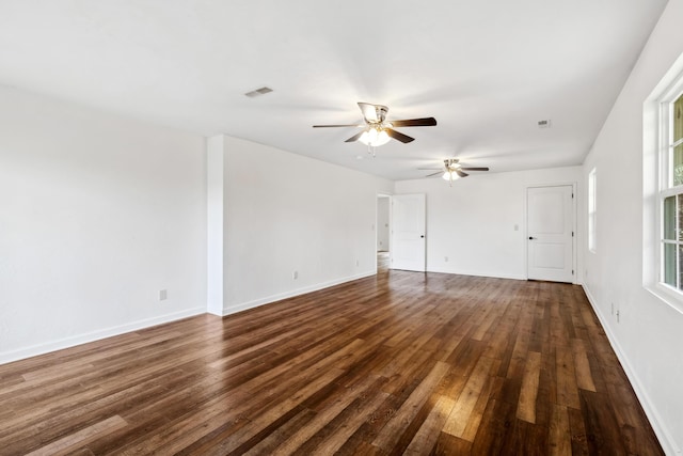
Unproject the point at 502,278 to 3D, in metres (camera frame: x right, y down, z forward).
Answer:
(3.61, 1.13, 7.16)

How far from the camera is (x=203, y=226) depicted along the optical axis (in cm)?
450

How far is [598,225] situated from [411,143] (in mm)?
2699

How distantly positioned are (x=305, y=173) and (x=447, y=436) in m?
4.61

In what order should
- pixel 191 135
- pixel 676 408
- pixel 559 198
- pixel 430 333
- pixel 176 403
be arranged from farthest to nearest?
pixel 559 198
pixel 191 135
pixel 430 333
pixel 176 403
pixel 676 408

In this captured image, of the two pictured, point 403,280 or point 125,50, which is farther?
point 403,280

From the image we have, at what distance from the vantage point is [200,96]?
307 centimetres

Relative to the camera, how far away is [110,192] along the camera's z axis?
3555 millimetres

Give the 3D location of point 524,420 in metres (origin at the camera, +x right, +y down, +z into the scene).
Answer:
(1.16, 1.22, 2.03)

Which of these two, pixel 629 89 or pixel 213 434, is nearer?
pixel 213 434

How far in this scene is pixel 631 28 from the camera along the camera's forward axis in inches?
77.9

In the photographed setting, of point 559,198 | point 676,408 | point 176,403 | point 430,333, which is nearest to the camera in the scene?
point 676,408

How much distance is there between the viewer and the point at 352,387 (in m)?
2.45

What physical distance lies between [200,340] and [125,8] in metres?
2.97

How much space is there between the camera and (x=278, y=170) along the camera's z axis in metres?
5.18

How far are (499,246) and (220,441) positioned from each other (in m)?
6.95

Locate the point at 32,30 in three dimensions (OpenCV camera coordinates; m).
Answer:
(-1.95, -1.25, 2.01)

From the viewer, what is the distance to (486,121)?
368cm

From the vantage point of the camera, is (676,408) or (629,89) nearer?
(676,408)

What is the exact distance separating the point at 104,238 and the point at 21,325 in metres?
1.02

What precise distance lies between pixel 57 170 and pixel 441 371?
4125 millimetres

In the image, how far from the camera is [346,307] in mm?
4777

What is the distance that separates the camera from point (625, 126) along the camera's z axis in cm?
274
